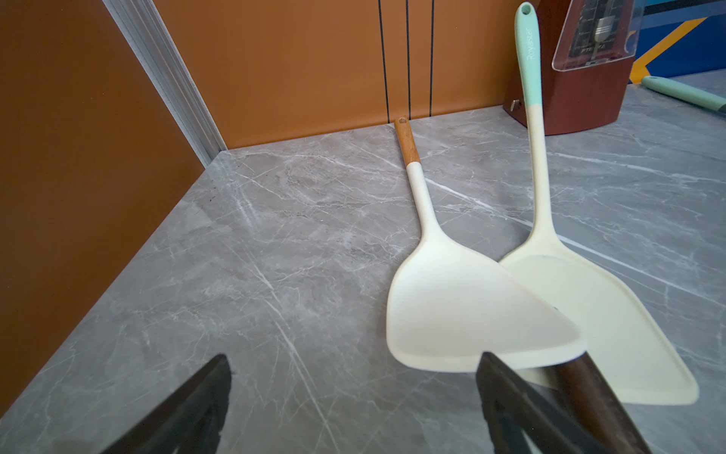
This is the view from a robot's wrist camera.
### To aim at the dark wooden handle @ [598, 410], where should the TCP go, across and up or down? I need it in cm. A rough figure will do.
11 right and 4 down

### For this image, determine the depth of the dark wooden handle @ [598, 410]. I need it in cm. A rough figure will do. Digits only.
12

